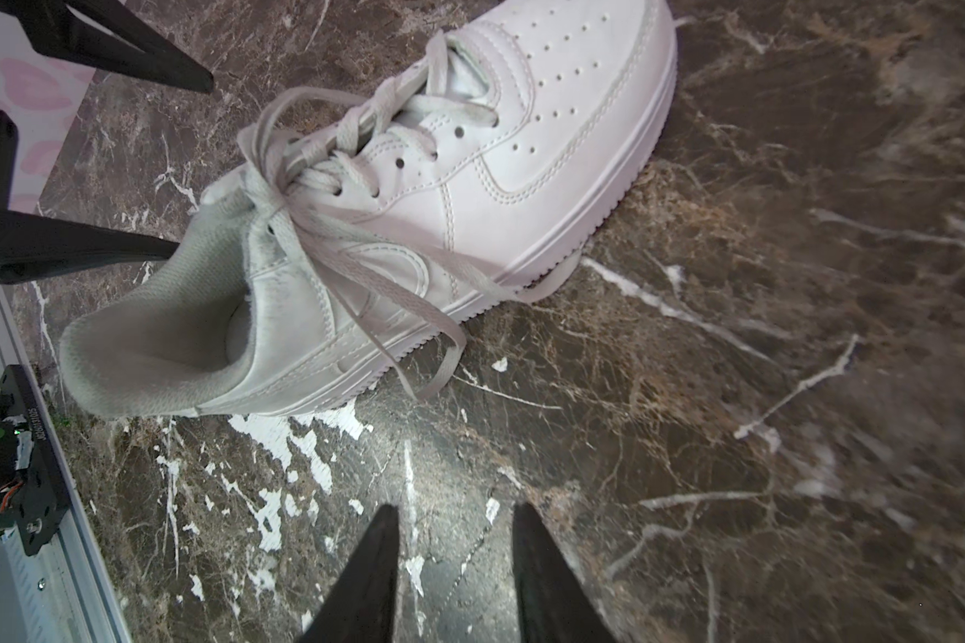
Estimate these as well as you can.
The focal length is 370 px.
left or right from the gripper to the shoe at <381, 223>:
left
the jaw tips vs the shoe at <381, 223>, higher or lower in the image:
lower
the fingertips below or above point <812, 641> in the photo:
above
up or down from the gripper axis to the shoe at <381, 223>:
up
